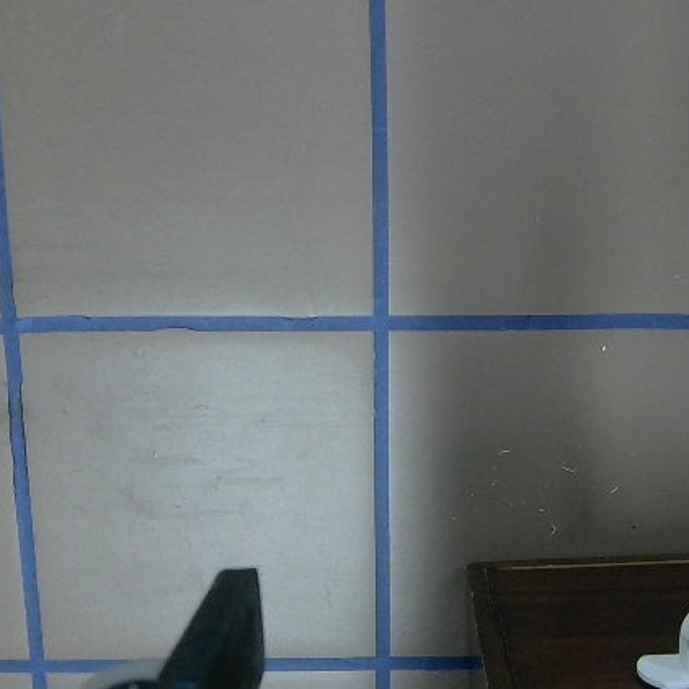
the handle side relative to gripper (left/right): right
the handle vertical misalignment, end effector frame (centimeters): down by 12.9
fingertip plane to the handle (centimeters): 17.4
